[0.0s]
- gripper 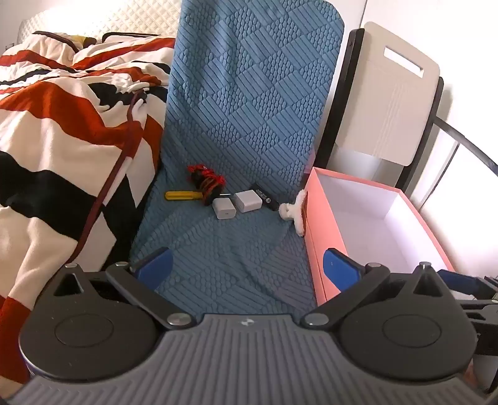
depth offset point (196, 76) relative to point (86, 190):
19.6 cm
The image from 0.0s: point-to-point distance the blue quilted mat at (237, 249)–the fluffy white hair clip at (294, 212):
17.2 cm
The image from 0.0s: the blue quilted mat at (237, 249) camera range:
47.4 cm
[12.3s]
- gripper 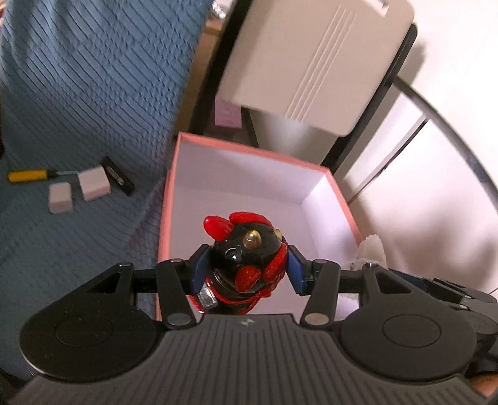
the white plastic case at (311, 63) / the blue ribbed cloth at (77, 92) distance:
38.5 cm
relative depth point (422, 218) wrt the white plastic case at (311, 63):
5.5 cm
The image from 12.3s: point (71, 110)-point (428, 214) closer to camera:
point (71, 110)
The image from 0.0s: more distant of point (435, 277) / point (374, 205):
point (374, 205)
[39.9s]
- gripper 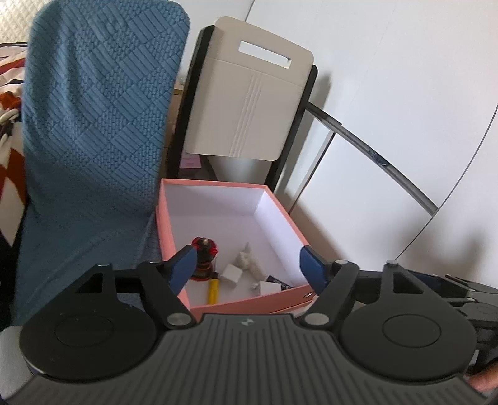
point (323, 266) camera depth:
10.5 cm
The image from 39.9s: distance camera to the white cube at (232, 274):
51.2 cm
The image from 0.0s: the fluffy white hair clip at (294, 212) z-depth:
55.6 cm
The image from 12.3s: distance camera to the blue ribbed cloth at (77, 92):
27.2 cm
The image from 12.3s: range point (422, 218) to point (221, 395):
50.8 cm
